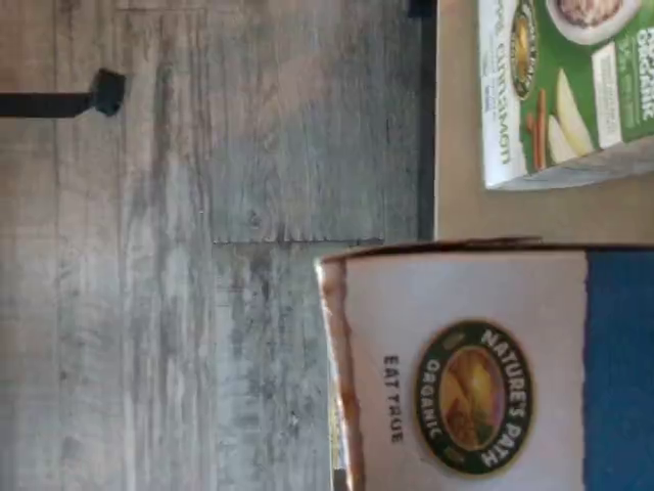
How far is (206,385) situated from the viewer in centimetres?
47.0

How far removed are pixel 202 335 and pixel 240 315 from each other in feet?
0.105

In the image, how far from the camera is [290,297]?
0.471 m

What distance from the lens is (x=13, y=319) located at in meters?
0.468

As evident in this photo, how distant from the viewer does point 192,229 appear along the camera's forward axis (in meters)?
0.470

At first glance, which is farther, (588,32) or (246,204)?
(246,204)

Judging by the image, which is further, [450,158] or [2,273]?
[2,273]

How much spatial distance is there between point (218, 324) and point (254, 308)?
30mm

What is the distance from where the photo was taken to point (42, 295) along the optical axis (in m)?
0.469

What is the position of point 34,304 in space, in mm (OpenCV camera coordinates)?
(-228, 36, 469)

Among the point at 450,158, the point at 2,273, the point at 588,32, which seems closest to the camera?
the point at 588,32

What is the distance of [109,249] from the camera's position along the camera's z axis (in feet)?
1.540

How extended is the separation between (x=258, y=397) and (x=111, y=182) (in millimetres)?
197

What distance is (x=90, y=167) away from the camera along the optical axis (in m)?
0.469

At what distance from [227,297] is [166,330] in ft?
0.173

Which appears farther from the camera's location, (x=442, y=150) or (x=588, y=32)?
(x=442, y=150)

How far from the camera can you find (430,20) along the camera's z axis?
0.438m

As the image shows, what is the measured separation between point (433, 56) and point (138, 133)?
0.742 ft

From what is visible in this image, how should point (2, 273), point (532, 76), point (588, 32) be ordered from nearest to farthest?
point (588, 32), point (532, 76), point (2, 273)

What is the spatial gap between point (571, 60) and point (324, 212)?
0.243m

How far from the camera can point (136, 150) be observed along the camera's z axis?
1.541 feet

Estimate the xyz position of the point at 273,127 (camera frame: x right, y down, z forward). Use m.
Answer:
(-0.048, -0.099, 0.471)

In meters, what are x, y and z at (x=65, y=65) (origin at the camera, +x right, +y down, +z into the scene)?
(-0.204, -0.144, 0.470)
